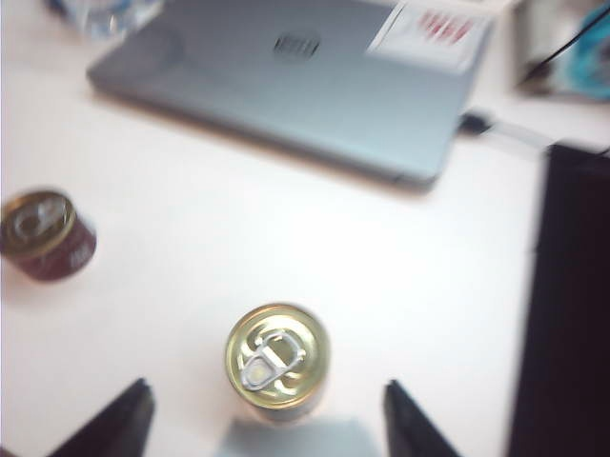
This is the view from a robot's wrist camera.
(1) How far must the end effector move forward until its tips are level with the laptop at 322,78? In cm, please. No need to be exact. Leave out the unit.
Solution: 33
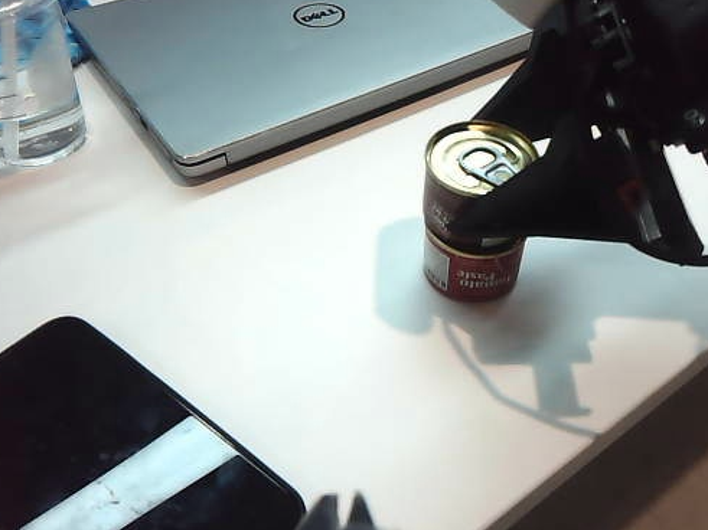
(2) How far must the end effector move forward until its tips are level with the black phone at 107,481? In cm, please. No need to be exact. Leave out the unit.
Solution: 12
